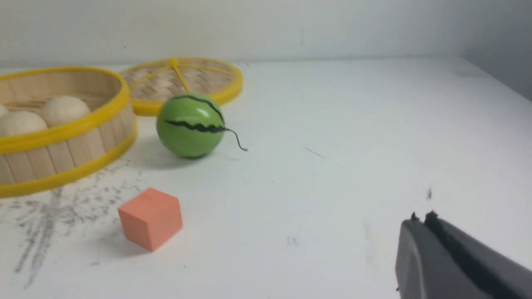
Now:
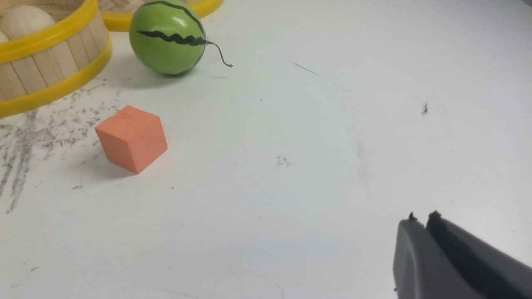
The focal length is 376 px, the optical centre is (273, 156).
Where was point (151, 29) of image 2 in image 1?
[177, 119]
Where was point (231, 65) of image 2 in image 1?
[246, 149]
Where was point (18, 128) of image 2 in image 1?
[44, 205]
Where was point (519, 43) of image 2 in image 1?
[517, 133]
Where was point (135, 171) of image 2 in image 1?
[151, 249]
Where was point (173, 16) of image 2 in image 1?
[197, 108]
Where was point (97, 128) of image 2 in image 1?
[120, 208]
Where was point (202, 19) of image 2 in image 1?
[221, 107]
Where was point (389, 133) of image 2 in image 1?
[395, 218]
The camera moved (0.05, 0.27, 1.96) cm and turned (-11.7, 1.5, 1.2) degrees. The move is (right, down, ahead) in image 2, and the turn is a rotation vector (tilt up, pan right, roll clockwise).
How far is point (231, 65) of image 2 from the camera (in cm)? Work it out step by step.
Match in image 1: (246, 149)
Lens distortion: small
With the camera's turn undone = (246, 149) rotated by (11.7, -1.5, -1.2) degrees = (234, 71)
Parallax in y = 71 − 65 = 6 px, too small to triangulate
Depth ≈ 42.5 cm
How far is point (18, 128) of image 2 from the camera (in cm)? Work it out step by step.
Match in image 1: (44, 205)
Lens distortion: small
With the camera's turn undone = (44, 205) rotated by (11.7, -1.5, -1.2) degrees = (32, 133)
Parallax in x = 32 − 18 = 14 px
Pixels from centre = 32 − 273 = -241 px
Depth = (focal length × move right − pixels from centre × move ahead) / parallax = (376 × 0.05 − (-241) × 1.96) / 14 = (18.8 − (-472.36)) / 14 = 491.16 / 14 = 35.1 cm
